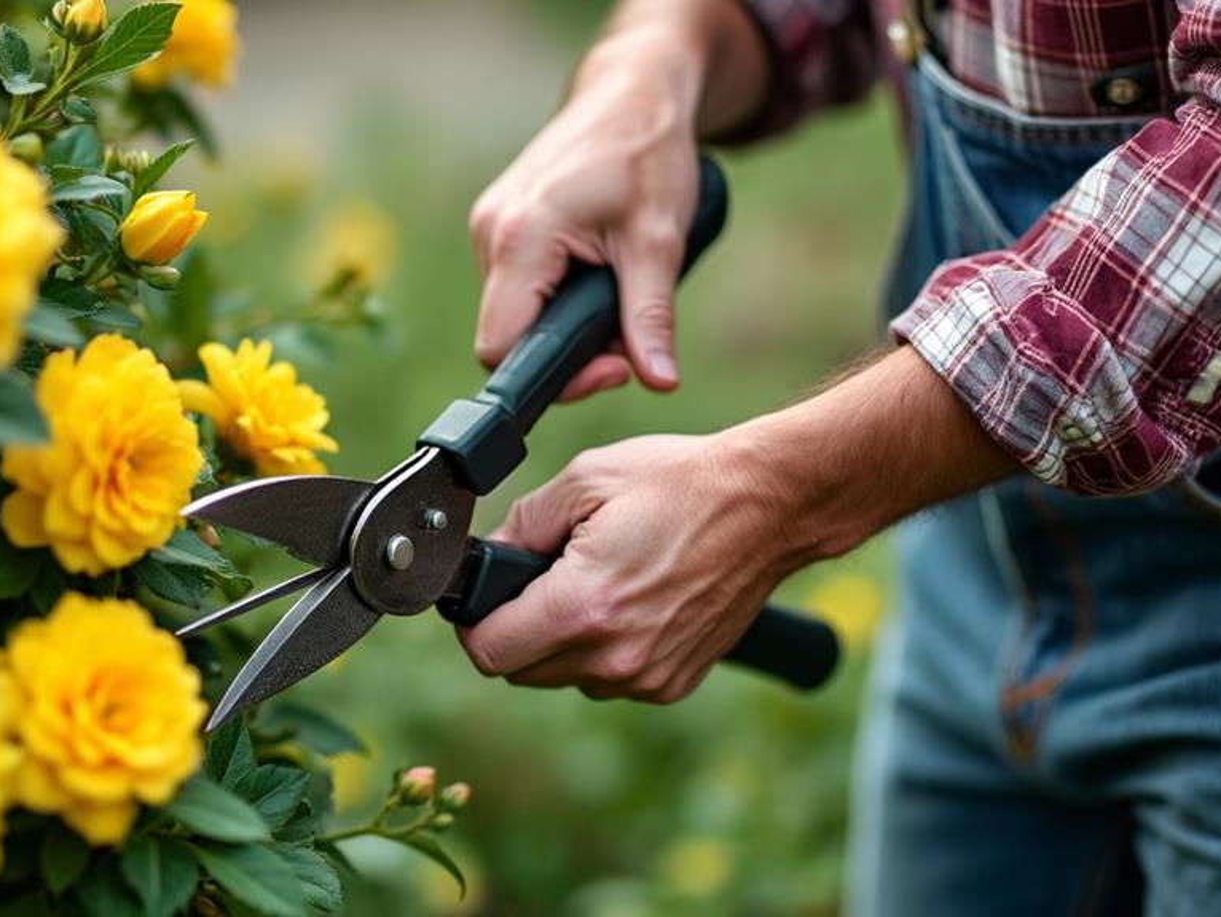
End to end, the pruning shears spans about 11 in.
From one end to the other, the black shear handle near (754, 646) is roughly 7 in.
